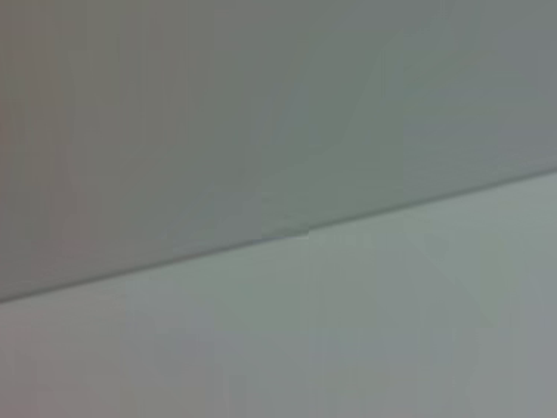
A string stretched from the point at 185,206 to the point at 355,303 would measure 0.150 meters.
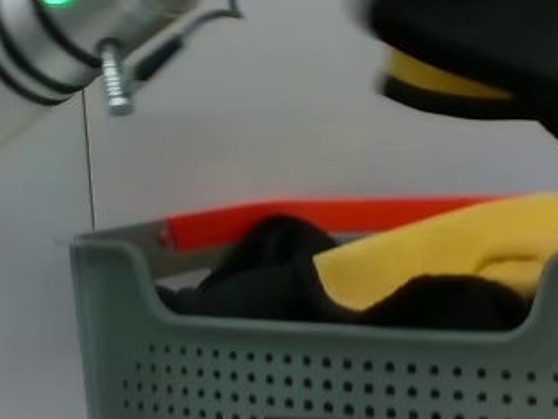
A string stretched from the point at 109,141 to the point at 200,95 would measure 0.070 meters.
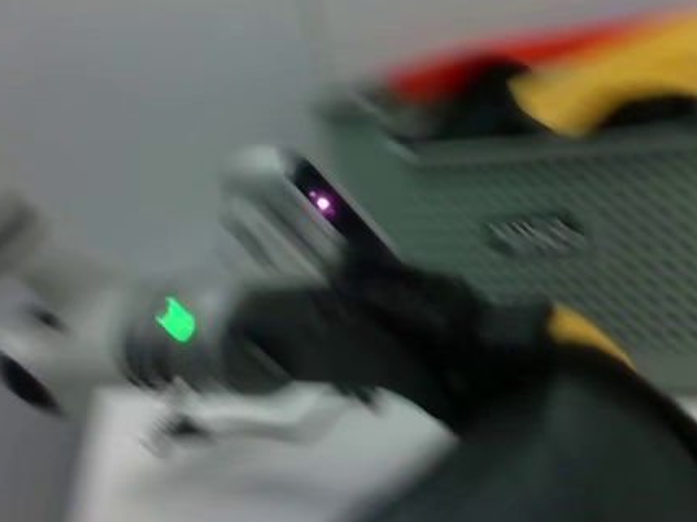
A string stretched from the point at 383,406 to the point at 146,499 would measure 0.152 meters.
